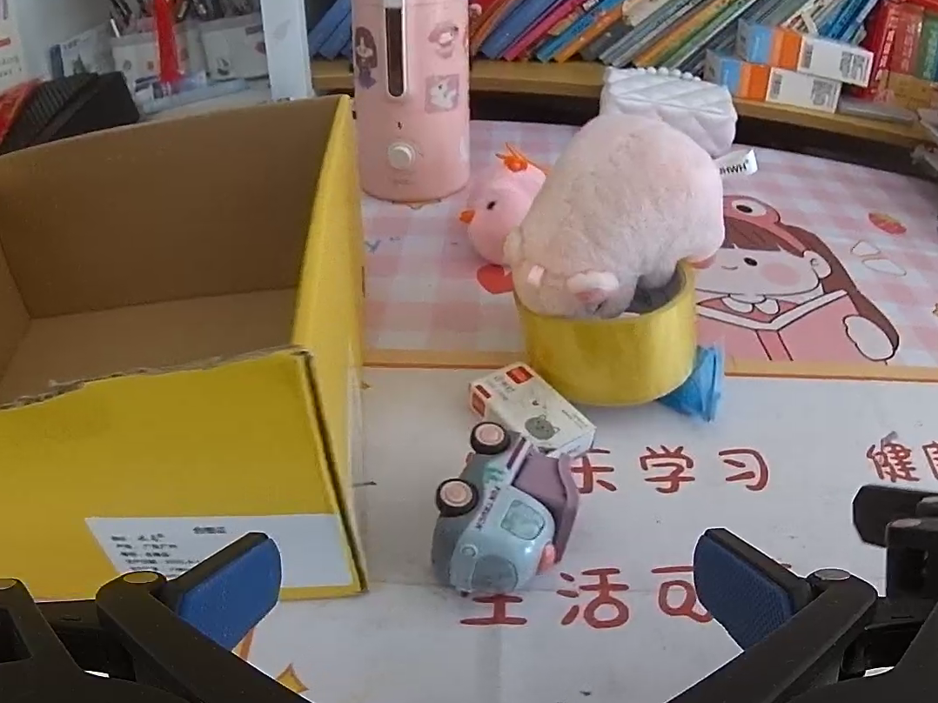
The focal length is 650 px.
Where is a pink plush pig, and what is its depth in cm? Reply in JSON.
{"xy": [619, 223], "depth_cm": 25.5}
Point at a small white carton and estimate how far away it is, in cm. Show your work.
Position in the image: (533, 411)
Endpoints: (480, 379), (593, 439)
Size in pixels = √((593 - 480)² + (439 - 379)²) = 128 px
Physical size ≈ 5.9 cm
Distance from the camera = focal length × physical size / size in pixels = 650 × 5.9 / 128 = 30.0 cm
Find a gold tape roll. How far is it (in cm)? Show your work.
Position in the image: (606, 350)
Endpoints: (526, 361), (695, 326)
Size in pixels = √((695 - 526)² + (361 - 326)²) = 173 px
Physical size ≈ 8.0 cm
Distance from the camera = focal length × physical size / size in pixels = 650 × 8.0 / 173 = 30.1 cm
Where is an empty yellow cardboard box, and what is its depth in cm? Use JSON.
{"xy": [81, 459], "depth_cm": 16.1}
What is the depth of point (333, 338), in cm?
20.8
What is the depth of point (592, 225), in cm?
25.7
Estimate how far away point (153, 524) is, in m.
0.186
